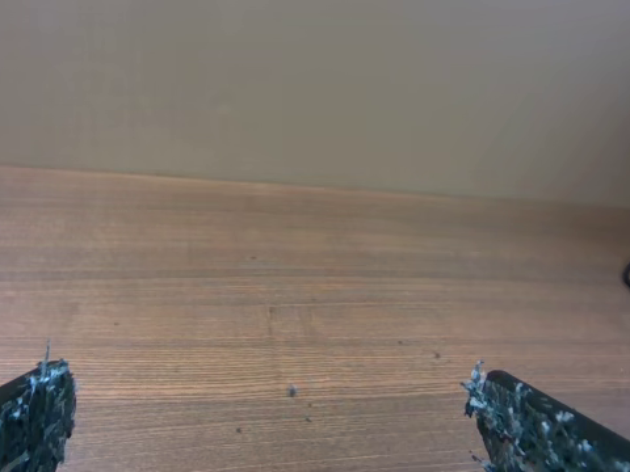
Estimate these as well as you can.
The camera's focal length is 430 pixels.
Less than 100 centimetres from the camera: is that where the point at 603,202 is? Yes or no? yes
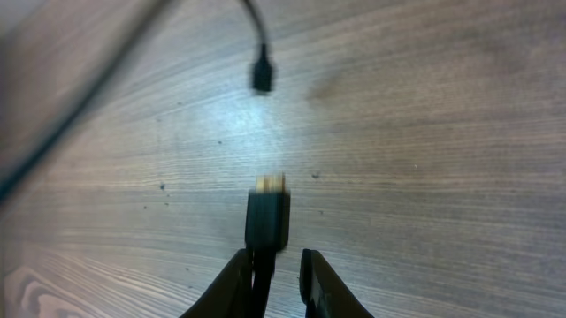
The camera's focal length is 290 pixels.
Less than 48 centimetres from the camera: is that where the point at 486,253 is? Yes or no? yes
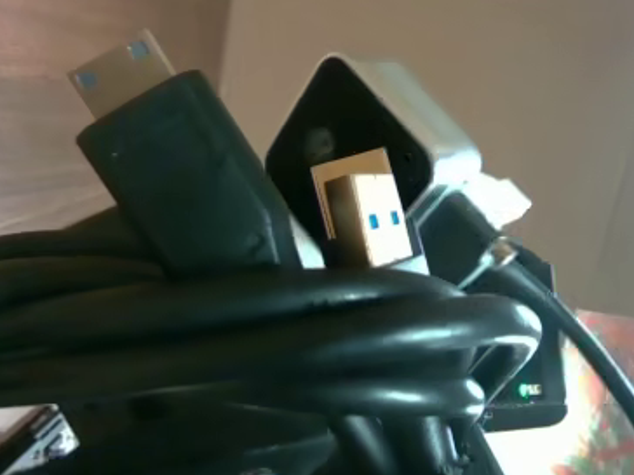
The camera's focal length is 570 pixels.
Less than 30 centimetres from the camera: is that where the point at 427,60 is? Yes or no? no
